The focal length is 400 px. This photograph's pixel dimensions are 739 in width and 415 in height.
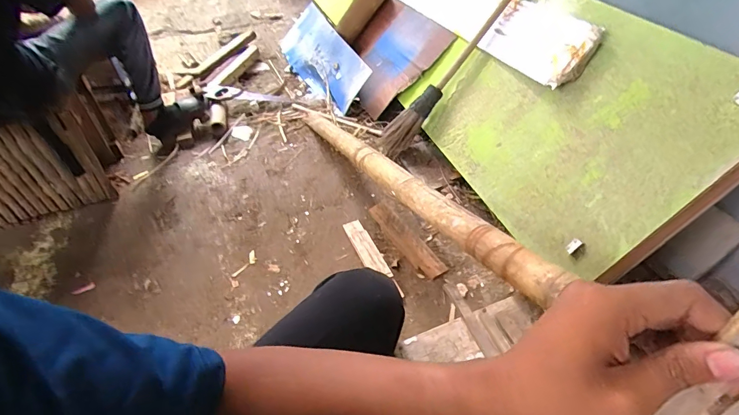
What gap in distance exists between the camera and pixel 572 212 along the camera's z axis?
98.2cm

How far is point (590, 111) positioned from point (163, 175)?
4.575 ft

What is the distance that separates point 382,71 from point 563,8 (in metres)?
0.701

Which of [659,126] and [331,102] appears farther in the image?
[331,102]

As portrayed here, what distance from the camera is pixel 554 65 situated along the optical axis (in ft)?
3.541

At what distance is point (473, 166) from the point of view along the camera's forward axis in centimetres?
125.5

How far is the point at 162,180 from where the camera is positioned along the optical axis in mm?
1452

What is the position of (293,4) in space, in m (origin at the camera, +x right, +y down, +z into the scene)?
(-0.493, -1.320, 2.588)

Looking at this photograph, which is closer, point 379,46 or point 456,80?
point 456,80

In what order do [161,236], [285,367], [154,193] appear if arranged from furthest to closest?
1. [154,193]
2. [161,236]
3. [285,367]

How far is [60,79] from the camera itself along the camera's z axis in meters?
1.148

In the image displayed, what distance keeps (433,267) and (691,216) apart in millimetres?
582

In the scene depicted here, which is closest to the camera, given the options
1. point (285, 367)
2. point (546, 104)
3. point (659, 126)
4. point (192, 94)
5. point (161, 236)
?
point (285, 367)

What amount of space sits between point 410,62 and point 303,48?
719 mm

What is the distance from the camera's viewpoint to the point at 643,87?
0.934 m

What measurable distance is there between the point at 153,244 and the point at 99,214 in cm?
28.1

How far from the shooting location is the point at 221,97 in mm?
1677

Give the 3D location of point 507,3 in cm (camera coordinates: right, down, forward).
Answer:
(44.9, -66.2, 129.5)

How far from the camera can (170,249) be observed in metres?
1.212

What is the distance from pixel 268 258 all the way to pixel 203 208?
0.348 m

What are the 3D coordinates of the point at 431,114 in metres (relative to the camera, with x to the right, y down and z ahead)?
(0.222, -0.331, 1.415)

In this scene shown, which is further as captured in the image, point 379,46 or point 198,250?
point 379,46

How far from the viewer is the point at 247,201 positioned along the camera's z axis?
133.6 cm
